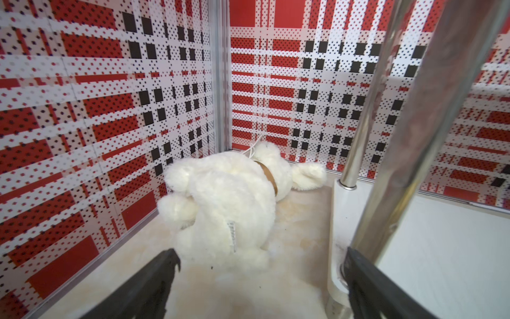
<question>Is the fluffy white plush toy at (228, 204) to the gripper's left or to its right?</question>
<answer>Left</answer>
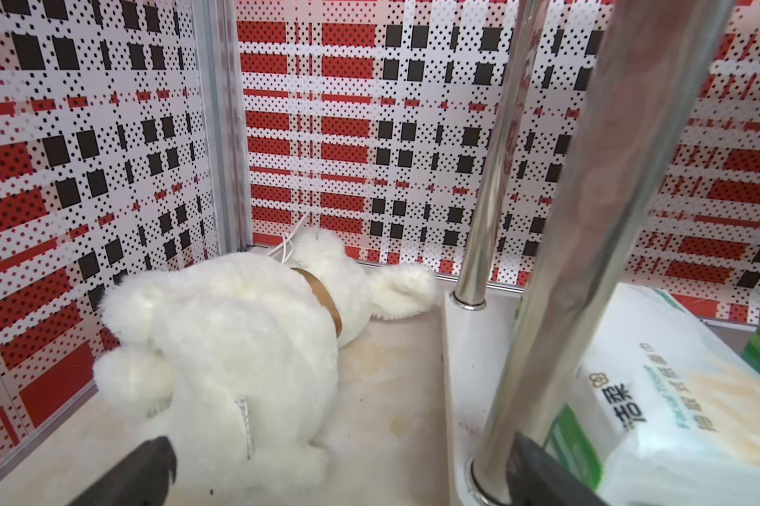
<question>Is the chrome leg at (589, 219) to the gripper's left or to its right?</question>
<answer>Right</answer>
